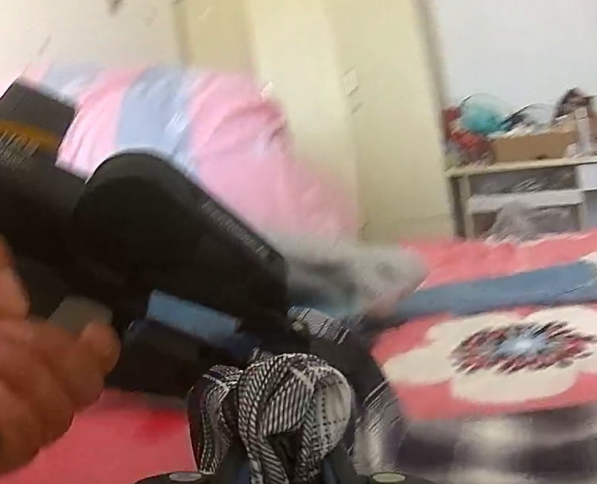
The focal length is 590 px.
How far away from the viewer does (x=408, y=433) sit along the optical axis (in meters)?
0.293

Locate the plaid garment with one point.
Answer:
[281, 412]

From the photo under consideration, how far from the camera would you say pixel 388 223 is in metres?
2.275

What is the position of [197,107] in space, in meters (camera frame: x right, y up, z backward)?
(-0.186, 0.256, -1.076)

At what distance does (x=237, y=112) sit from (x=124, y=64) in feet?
4.263

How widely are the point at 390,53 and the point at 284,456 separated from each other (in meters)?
2.275

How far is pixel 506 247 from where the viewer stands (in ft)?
3.536

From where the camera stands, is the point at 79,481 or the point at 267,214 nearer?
the point at 79,481

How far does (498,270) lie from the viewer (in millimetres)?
861

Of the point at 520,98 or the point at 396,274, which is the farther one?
the point at 520,98

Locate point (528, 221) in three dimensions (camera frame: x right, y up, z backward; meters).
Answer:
(0.794, 0.087, -1.927)

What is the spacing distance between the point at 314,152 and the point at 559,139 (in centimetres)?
95.8

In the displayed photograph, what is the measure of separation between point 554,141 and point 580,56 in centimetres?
52.4

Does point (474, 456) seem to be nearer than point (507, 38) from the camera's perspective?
Yes

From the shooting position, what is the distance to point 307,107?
2.316m

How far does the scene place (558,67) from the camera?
228.4 centimetres

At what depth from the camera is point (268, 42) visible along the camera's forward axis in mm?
2334

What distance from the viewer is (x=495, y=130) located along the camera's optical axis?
2301mm
